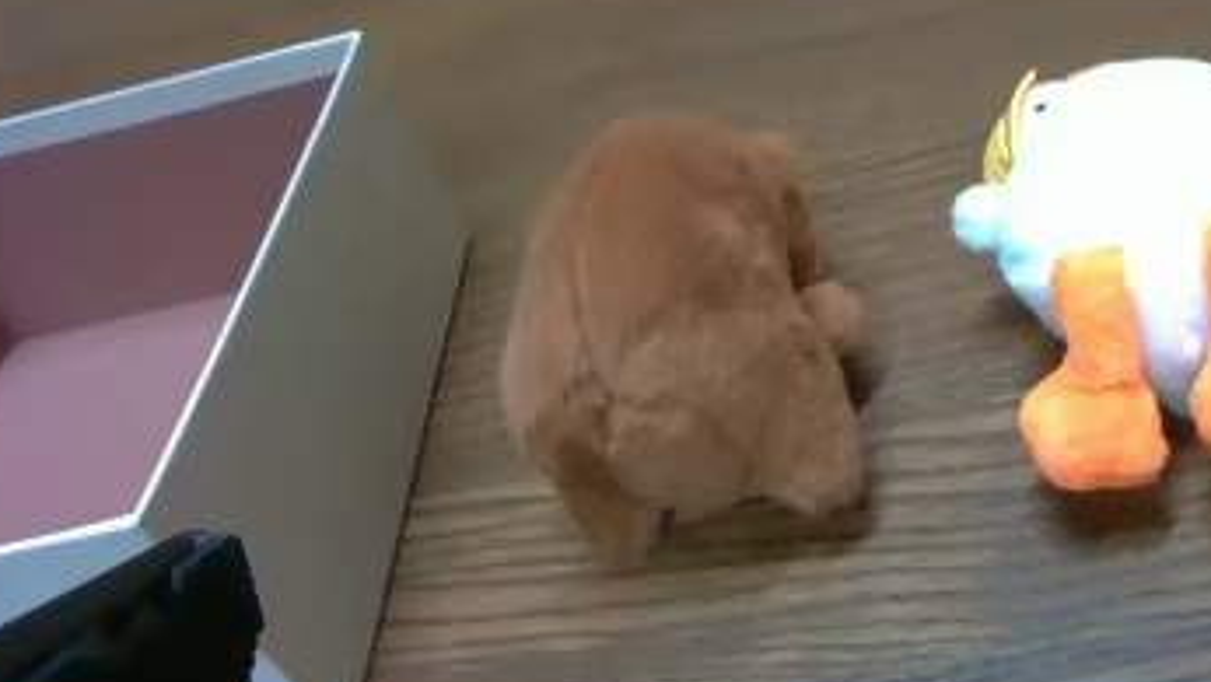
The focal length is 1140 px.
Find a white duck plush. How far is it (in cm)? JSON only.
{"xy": [1149, 204], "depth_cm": 26.2}
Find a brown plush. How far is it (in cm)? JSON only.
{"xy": [673, 393], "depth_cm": 25.4}
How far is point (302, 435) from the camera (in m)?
0.27
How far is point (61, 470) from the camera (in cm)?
36.8
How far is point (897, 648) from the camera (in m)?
0.26
